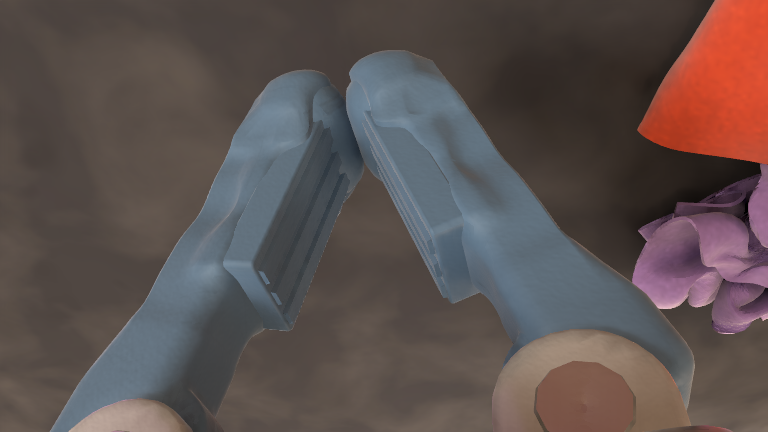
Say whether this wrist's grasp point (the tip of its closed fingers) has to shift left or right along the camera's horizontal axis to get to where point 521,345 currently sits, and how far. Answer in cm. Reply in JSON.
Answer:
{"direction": "right", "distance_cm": 2.1}

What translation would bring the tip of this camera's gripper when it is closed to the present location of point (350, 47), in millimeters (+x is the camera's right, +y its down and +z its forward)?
(-4, -26, 59)

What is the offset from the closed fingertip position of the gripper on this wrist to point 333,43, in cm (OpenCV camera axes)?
(-0.8, -2.6, 5.8)

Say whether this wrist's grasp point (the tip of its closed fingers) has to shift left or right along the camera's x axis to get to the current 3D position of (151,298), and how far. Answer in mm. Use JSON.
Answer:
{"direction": "left", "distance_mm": 26}

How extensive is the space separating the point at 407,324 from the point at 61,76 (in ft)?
0.506

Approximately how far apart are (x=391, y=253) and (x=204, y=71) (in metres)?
0.093

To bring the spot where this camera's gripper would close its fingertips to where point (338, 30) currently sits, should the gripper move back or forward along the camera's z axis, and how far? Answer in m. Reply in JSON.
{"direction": "forward", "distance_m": 0.055}

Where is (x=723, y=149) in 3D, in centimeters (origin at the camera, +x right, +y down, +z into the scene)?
(8.9, -1.8, 17.8)

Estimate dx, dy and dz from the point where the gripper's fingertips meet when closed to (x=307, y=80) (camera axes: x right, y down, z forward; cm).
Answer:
(-0.7, -0.2, -1.3)

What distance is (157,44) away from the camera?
0.583 ft

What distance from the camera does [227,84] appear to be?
187mm

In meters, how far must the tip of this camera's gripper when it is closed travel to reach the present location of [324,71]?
0.068

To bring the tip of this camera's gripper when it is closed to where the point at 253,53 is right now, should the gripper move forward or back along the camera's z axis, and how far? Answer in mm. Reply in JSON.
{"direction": "forward", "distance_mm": 59}

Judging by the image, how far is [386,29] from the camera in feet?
0.579

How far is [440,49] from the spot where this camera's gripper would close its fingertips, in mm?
68

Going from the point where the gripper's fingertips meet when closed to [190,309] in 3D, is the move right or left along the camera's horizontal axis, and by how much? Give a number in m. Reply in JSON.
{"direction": "left", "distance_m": 0.020}

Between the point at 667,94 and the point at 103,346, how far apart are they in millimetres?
230

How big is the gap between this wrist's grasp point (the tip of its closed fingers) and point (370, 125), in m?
0.018

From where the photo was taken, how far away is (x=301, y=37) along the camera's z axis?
6.99 inches

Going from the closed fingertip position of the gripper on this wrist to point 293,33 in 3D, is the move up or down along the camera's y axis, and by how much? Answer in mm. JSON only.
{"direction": "up", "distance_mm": 28}
